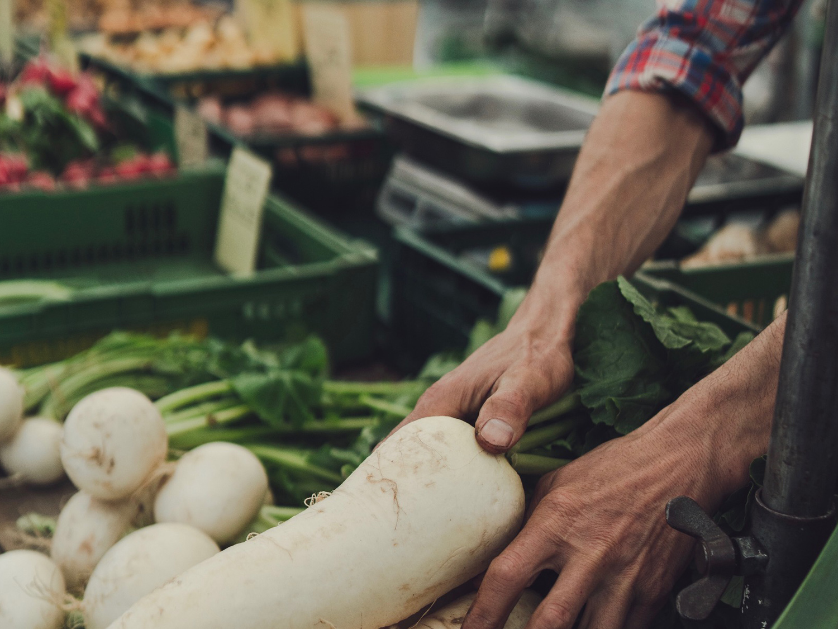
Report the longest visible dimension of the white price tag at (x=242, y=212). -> About 0.16 m, I think.
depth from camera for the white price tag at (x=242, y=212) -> Somewhere near 1.63 m.
